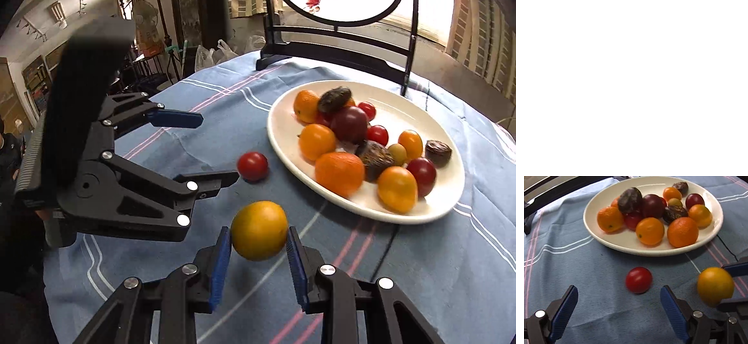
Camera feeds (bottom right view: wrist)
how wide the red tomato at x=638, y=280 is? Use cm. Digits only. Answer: 3.1
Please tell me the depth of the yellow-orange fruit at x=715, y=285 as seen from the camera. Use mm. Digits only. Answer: 88
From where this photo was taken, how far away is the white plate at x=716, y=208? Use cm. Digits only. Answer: 18.1
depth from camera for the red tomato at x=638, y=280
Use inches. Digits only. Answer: 5.5
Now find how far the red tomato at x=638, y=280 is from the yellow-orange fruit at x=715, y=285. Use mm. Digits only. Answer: 80
